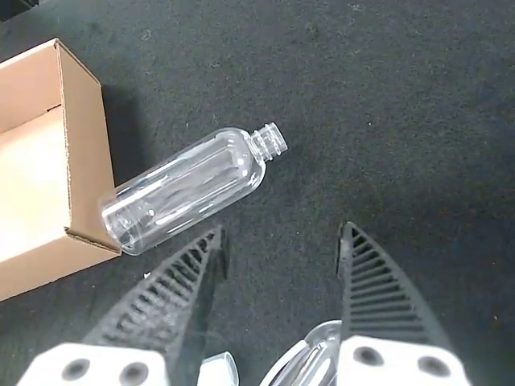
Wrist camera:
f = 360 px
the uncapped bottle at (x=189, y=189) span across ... 41 mm
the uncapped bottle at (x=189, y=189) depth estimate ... 203 mm
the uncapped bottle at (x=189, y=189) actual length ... 109 mm
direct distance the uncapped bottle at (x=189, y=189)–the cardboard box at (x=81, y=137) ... 85 mm
